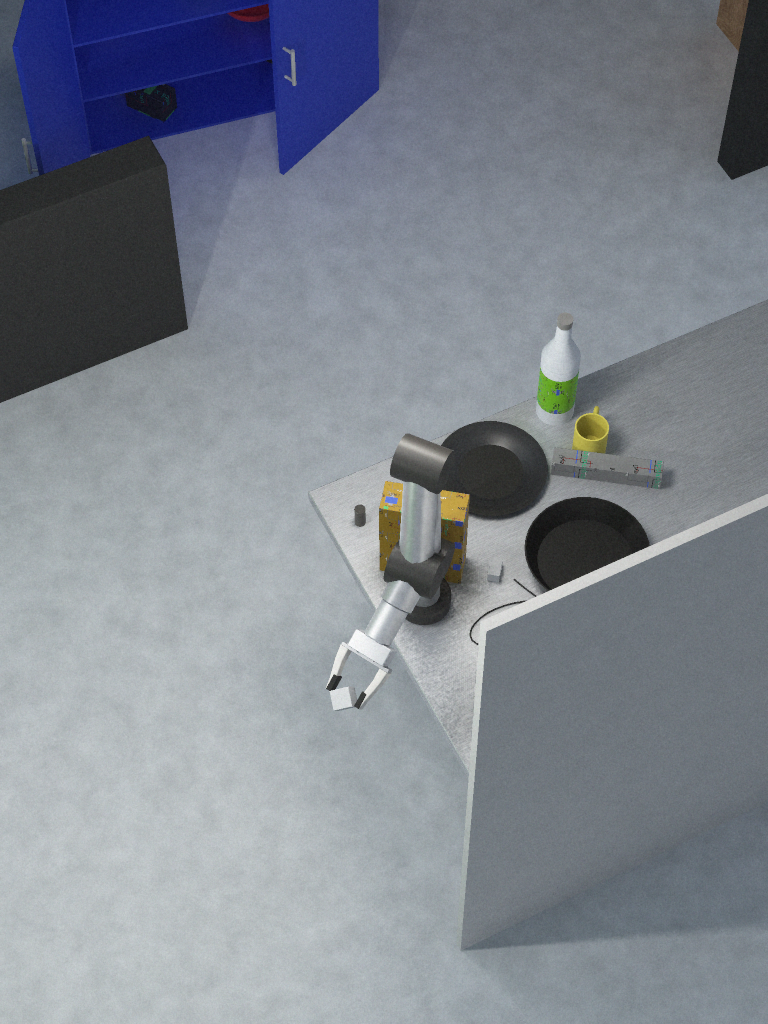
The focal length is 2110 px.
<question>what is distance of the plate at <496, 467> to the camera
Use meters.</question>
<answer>~4.17 metres</answer>
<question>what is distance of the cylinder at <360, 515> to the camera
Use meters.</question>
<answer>~4.07 metres</answer>
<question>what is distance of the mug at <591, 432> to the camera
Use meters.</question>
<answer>~4.20 metres</answer>
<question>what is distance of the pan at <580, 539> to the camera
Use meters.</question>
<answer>~4.08 metres</answer>
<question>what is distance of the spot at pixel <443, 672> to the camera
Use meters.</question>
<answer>~3.93 metres</answer>
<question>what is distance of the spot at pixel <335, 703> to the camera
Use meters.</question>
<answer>~3.66 metres</answer>
